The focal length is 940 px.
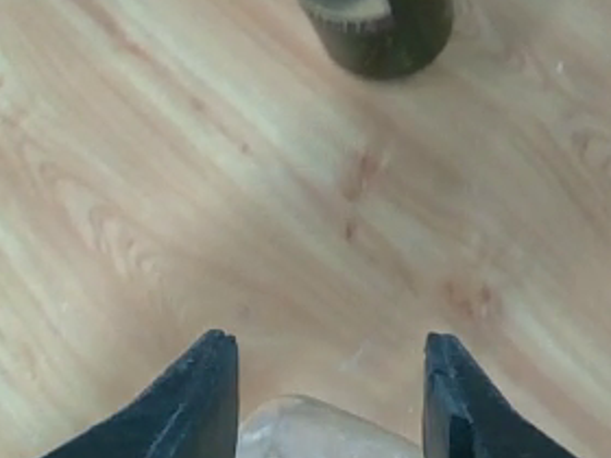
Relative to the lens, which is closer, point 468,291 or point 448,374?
point 448,374

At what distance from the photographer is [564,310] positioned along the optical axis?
45.7 centimetres

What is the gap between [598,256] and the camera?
459 millimetres

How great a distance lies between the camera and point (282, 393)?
0.482m

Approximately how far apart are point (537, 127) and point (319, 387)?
0.574 feet

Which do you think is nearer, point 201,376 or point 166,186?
point 201,376

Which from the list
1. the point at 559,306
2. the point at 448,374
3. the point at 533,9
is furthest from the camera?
the point at 533,9

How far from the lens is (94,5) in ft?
1.849

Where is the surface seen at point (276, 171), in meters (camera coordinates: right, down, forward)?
(-0.015, -0.031, 0.512)

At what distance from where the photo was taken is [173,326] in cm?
50.5

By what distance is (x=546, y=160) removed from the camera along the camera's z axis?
47.6 centimetres

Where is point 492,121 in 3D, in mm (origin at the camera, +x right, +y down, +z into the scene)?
(99, -57, 488)

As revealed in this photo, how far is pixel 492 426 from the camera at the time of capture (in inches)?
4.01

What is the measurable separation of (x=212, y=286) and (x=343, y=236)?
75 mm

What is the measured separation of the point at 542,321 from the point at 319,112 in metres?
0.164

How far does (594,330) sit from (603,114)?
112 millimetres

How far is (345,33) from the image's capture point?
17.59 inches

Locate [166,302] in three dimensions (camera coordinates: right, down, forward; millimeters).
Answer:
(-73, 39, 509)

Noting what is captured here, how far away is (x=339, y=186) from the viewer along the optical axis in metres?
0.500

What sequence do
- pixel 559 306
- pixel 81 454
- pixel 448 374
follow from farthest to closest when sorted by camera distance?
pixel 559 306 > pixel 448 374 > pixel 81 454

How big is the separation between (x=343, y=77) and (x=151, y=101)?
111mm

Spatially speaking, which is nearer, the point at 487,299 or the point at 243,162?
the point at 487,299

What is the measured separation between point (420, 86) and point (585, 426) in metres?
0.196
